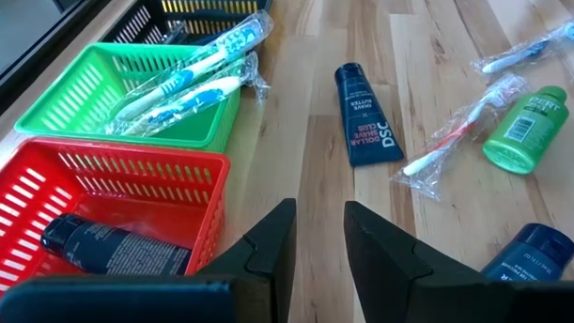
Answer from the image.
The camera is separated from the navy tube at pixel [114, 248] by 19.7 centimeters.
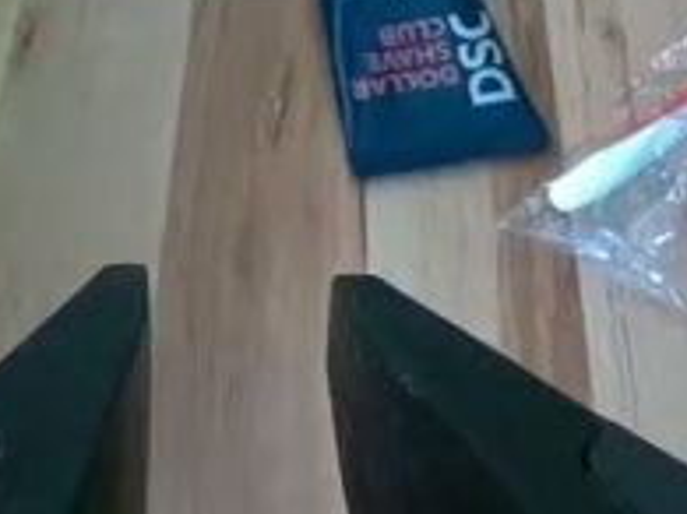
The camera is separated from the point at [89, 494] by 6.6 centimeters.
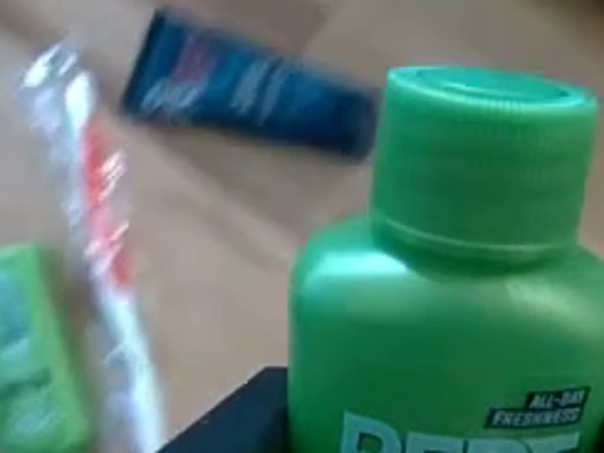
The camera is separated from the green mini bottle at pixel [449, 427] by 7.6 centimeters.
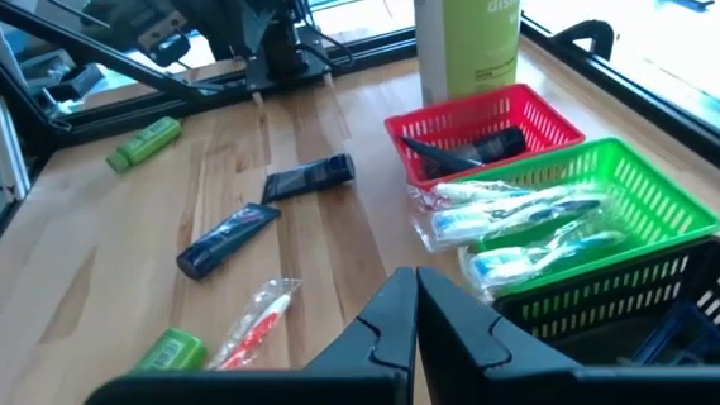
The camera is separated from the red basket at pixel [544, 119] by 38.2 centimeters.
